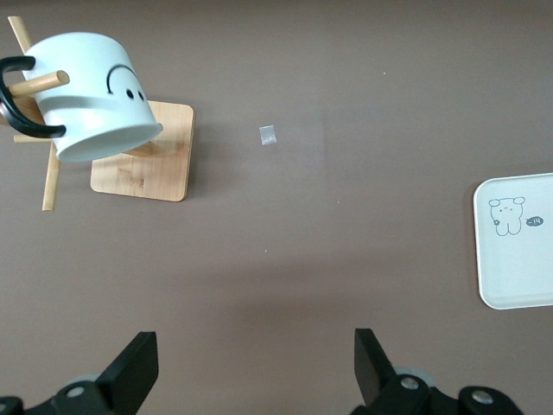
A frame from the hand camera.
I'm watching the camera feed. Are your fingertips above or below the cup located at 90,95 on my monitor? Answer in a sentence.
The fingertips appear below the cup located at 90,95 in the photo.
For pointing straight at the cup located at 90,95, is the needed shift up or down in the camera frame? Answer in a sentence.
In the camera picture, the jaws need to travel toward the cup located at 90,95 by going up.
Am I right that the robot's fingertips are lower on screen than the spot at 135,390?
No.
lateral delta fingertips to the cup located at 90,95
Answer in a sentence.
The lateral shift required before the jaws line up with the cup located at 90,95 is 147 mm to the left.
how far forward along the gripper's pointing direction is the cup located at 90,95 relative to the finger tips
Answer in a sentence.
The gripper's remaining advance to be level with the cup located at 90,95 is 125 mm.
